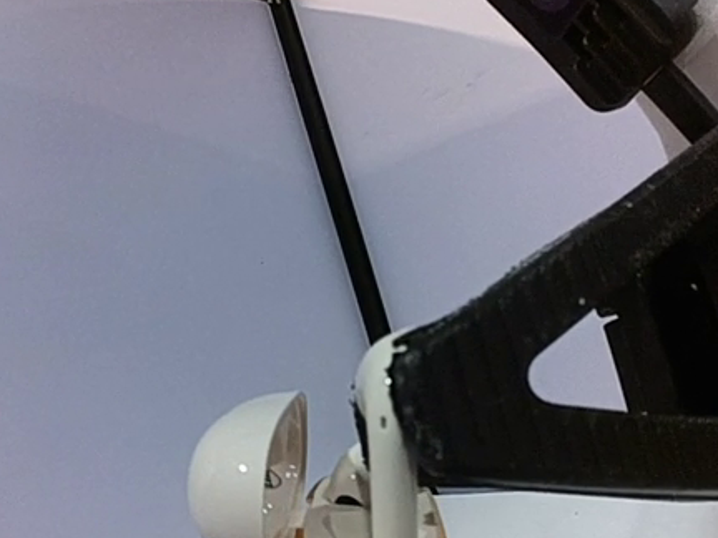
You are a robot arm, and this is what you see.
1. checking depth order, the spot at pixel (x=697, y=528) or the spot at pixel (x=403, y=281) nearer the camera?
the spot at pixel (x=697, y=528)
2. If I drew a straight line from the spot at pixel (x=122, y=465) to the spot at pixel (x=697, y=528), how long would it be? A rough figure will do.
65 centimeters
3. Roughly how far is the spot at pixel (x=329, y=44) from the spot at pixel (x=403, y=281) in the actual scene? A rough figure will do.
43 centimeters
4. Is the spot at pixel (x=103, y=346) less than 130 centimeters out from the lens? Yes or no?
yes
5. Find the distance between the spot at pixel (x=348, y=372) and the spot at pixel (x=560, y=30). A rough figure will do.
82 centimeters
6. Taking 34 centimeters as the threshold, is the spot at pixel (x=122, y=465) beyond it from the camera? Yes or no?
yes
